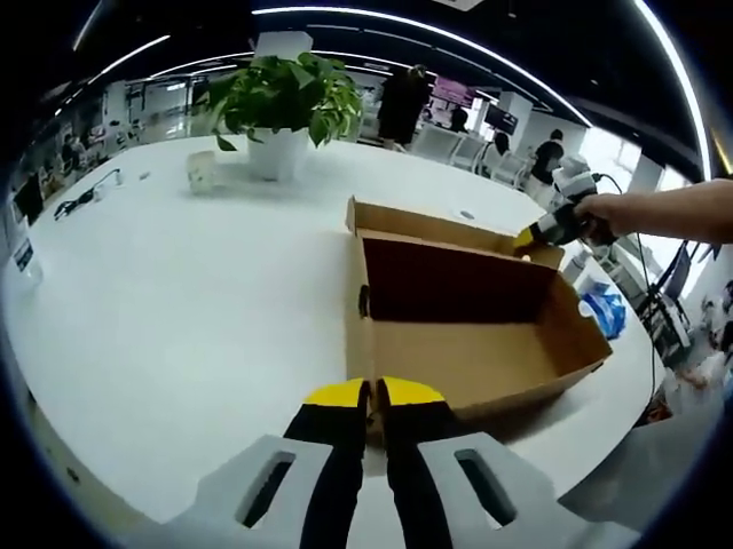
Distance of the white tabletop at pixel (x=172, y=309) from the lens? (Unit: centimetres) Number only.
20.1
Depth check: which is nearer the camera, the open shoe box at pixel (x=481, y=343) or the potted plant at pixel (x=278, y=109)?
open shoe box
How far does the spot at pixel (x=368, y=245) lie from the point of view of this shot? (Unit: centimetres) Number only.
21.7
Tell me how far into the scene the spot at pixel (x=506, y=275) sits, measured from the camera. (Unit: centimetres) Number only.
26.4
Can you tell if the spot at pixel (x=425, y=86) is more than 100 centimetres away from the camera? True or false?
True
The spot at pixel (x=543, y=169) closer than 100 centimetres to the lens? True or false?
False
